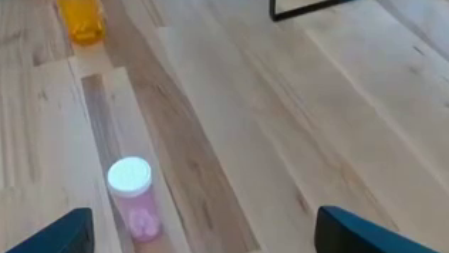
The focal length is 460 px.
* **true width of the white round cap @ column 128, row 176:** 27 millimetres
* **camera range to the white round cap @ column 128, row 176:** 275 millimetres
